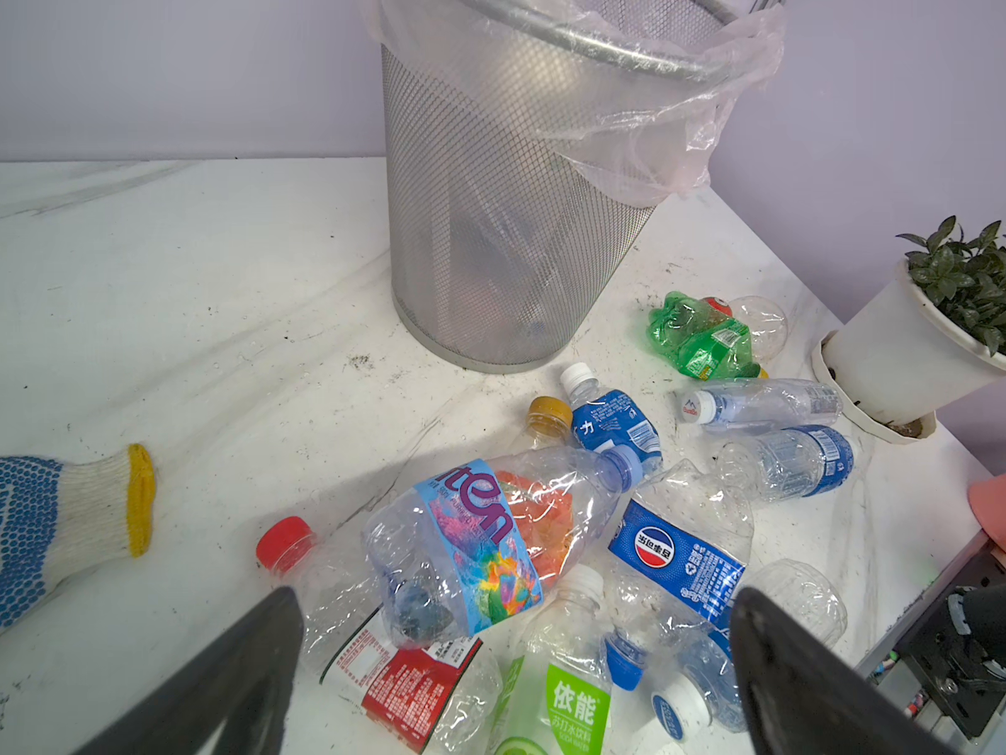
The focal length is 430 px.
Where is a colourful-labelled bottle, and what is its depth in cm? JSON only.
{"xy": [553, 706], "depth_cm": 24.2}
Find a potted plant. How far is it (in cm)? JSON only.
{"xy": [952, 323], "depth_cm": 43.2}
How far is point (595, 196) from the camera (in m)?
0.277
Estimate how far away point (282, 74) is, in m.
0.494
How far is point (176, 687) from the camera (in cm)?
6.7
